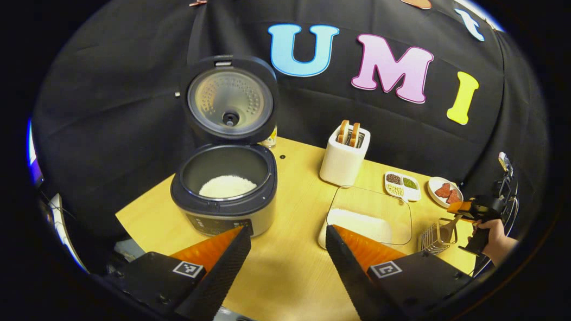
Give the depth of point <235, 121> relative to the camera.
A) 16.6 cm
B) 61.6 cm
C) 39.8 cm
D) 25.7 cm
C) 39.8 cm

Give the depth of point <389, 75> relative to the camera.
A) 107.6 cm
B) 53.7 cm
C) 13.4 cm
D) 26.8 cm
B) 53.7 cm

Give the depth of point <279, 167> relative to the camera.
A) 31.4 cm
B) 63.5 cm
B) 63.5 cm

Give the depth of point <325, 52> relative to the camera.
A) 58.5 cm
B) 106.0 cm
A) 58.5 cm

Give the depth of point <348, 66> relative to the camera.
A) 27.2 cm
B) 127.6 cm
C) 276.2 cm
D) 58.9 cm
D) 58.9 cm

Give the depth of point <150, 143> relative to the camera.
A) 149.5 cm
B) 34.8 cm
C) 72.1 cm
C) 72.1 cm

